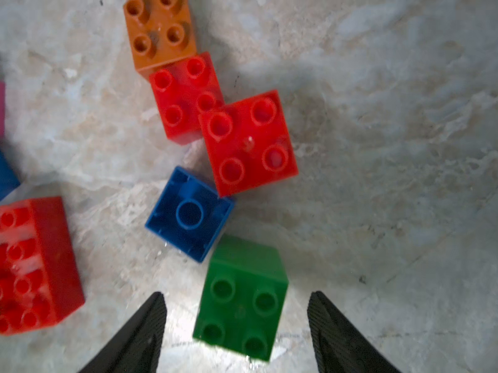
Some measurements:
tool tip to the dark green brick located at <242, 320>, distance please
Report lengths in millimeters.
17 mm

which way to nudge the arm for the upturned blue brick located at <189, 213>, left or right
left

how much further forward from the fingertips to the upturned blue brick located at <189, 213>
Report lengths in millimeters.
23 mm

